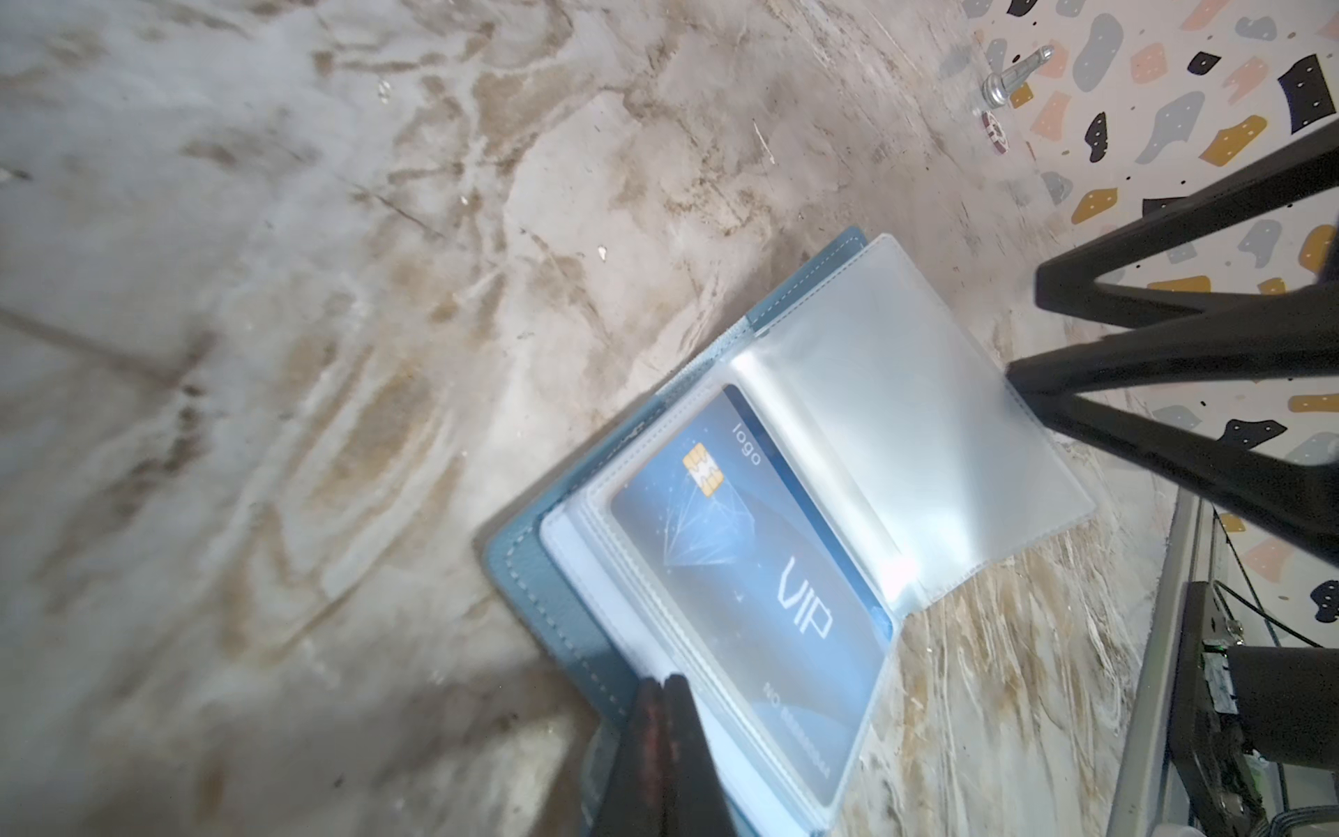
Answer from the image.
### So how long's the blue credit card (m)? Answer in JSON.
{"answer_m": 0.083}

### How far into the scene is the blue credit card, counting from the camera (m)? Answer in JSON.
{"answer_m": 0.113}

